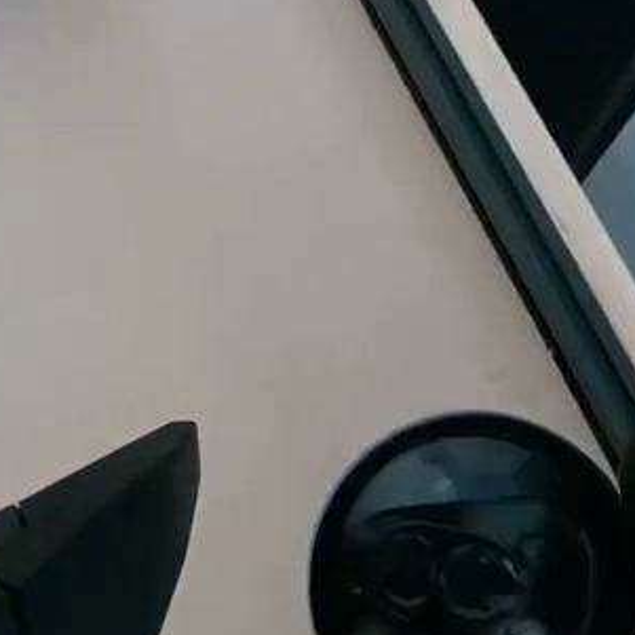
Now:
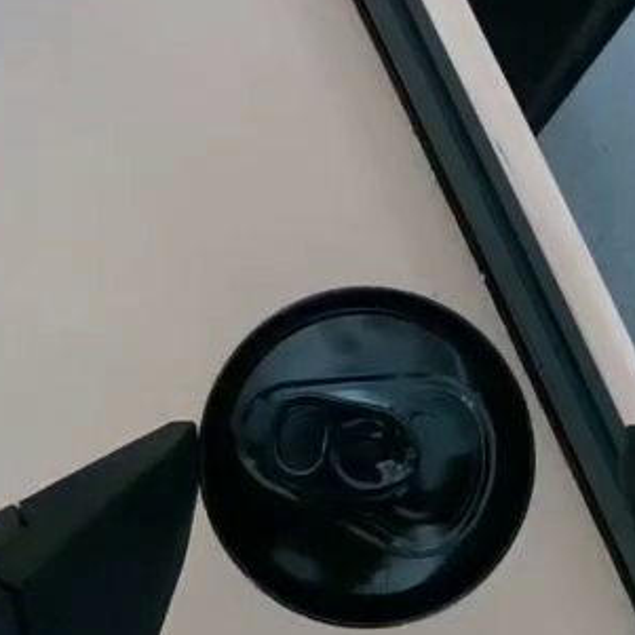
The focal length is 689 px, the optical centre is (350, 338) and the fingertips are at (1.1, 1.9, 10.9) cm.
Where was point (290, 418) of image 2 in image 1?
[395, 546]
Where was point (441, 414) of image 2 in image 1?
[545, 537]
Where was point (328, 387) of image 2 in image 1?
[429, 513]
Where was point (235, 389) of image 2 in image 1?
[340, 518]
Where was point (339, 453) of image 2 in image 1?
[447, 581]
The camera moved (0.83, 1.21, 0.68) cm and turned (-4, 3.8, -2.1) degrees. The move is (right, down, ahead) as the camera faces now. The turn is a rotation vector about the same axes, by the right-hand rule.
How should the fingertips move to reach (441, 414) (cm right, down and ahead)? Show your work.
Same point in image 1: (545, 537)
Lens distortion: small
Without the rotation = (545, 537) rotated by (4, -3.8, 2.1) degrees = (487, 489)
Disparity in y = 489 − 414 = 75 px
Pixels from centre = 489 − 338 = 151 px
Depth = (focal length × move down − pixels from centre × move ahead) / disparity = (689 × 1.21 − 151 × 0.68) / 75 = (833.69 − 102.68) / 75 = 731.01 / 75 = 9.7 cm
Right of the camera = (x − centre x) × depth / focal length = (441 − 350) × 9.7 / 689 = 1.3 cm
Down from the camera = (y − centre y) × depth / focal length = (414 − 338) × 9.7 / 689 = 1.1 cm
Offset = (right, down, depth) − fingertips = (1.3, 1.1, 9.7) − (1.1, 1.9, 10.9) = (0.2, -0.8, -1.2) cm
Between the fingers? maybe
